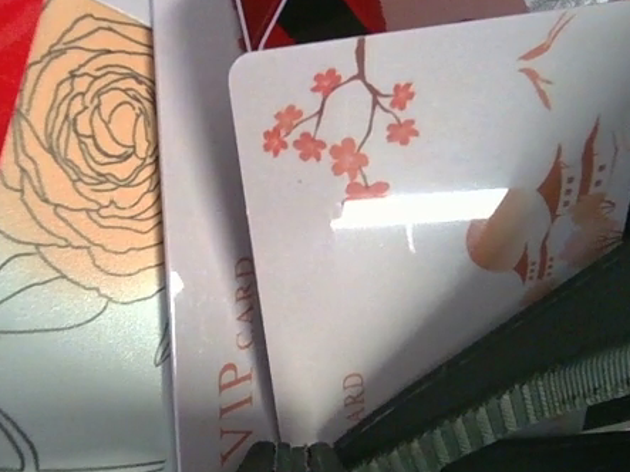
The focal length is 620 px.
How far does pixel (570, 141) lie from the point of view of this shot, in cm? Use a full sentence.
In camera coordinates, pixel (570, 141) has a depth of 8.3 cm.
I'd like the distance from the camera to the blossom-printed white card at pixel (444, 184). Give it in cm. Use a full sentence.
The blossom-printed white card at pixel (444, 184) appears at a camera distance of 8.2 cm.
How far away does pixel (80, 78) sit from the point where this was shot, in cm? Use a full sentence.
Seen from the camera, pixel (80, 78) lies at a depth of 6.6 cm.
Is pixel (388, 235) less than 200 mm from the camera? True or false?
true
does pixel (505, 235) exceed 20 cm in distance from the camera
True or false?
false
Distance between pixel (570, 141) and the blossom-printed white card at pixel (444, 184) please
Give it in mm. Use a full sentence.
The straight-line distance between pixel (570, 141) and the blossom-printed white card at pixel (444, 184) is 17 mm.
